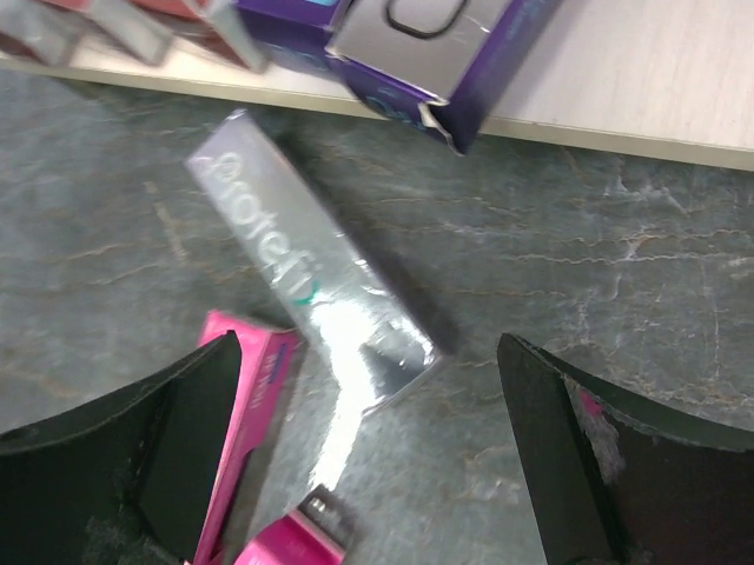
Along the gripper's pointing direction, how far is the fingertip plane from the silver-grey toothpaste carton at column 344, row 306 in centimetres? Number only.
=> 4.8
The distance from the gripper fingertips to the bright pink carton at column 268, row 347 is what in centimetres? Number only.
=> 9.7
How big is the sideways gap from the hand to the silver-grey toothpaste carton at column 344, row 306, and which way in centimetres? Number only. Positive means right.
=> -1.2
